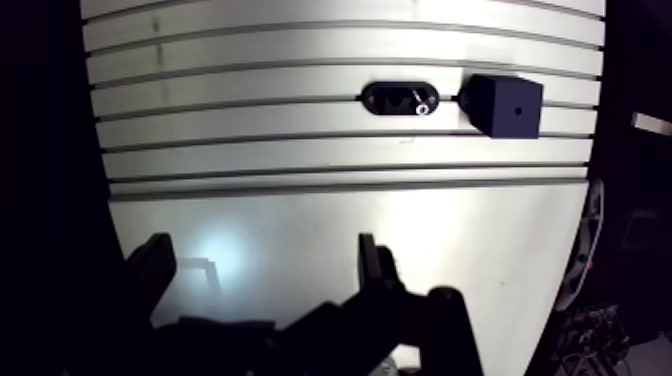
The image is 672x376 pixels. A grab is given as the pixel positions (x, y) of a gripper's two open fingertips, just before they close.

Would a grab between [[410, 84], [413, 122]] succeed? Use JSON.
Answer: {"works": true}

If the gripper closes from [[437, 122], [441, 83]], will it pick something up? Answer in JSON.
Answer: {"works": false, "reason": "slips"}

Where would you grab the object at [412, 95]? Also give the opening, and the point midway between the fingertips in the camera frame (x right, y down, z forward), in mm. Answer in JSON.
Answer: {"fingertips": [[408, 81], [408, 126]], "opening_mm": 60, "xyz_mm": [99, -122, 480]}

